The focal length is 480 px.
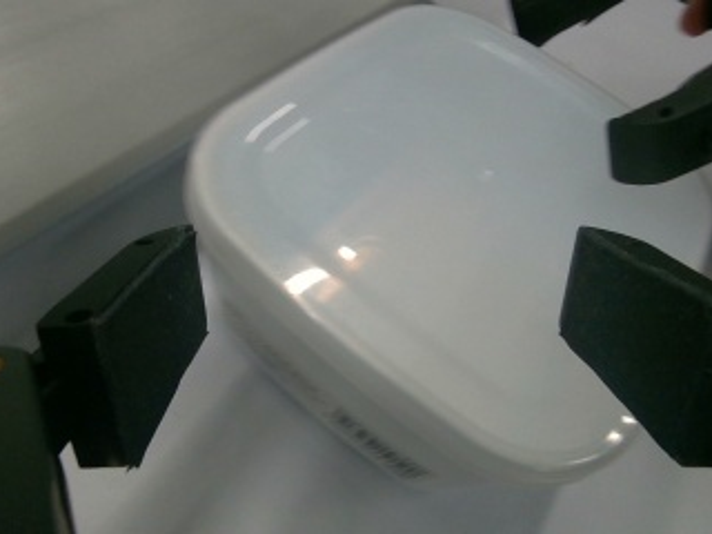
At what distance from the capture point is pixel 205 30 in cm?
20.3

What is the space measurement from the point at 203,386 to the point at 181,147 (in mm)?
91

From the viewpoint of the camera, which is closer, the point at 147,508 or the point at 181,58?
the point at 147,508

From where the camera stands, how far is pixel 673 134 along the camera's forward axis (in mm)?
112

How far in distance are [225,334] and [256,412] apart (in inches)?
1.06

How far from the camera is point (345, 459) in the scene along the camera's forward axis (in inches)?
5.59

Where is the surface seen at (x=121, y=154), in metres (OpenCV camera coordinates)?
(-0.079, -0.038, 0.161)

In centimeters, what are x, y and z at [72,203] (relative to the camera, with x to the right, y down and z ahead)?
(-9.1, -2.0, 15.3)

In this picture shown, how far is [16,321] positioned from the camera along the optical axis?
0.459ft

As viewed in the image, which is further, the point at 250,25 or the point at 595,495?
the point at 250,25

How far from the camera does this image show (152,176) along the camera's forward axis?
0.18 meters

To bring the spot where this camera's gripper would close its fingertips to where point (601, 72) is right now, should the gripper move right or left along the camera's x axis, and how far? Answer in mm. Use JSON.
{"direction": "right", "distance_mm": 138}

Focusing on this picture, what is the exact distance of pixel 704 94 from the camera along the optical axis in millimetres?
111

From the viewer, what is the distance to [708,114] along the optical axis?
11.0 cm

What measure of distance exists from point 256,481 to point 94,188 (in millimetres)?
106

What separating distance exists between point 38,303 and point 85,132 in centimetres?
6.0

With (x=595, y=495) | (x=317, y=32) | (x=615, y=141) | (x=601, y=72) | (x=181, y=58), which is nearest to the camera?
(x=615, y=141)

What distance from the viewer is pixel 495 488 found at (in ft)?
0.48

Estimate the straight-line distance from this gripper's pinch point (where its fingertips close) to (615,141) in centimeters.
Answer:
6.8

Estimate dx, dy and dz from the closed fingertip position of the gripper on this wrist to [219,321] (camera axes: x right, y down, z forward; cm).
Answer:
(-5.3, 1.6, 4.3)

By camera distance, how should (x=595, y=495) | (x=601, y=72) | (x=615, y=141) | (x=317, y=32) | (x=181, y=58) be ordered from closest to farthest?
(x=615, y=141), (x=595, y=495), (x=181, y=58), (x=317, y=32), (x=601, y=72)

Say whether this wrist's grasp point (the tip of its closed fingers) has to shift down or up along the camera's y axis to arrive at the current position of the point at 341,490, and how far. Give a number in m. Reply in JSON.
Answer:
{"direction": "down", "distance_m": 0.062}

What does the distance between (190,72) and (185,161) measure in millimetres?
36

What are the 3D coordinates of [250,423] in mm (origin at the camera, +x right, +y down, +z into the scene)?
(-31, 46, 141)

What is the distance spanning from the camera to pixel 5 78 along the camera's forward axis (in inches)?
6.53

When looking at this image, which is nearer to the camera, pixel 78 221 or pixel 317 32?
pixel 78 221

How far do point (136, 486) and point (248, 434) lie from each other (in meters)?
0.03
